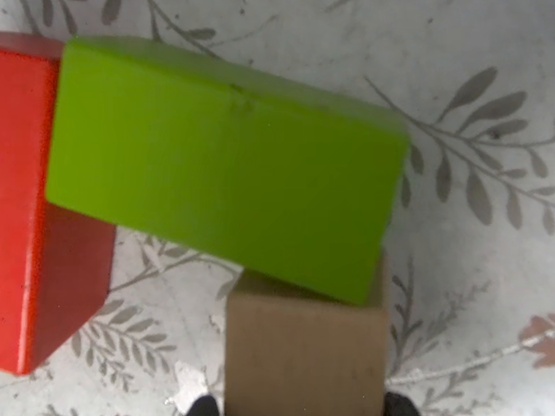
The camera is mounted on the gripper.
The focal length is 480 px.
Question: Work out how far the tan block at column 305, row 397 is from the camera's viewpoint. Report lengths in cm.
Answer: about 9 cm

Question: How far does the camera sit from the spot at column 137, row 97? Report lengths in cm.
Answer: about 8 cm

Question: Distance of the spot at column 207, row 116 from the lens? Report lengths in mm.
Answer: about 80 mm

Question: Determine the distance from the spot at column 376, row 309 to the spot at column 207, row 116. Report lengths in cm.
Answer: about 4 cm

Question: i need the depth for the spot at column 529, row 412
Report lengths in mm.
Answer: about 114 mm

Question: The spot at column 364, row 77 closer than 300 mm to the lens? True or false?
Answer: true

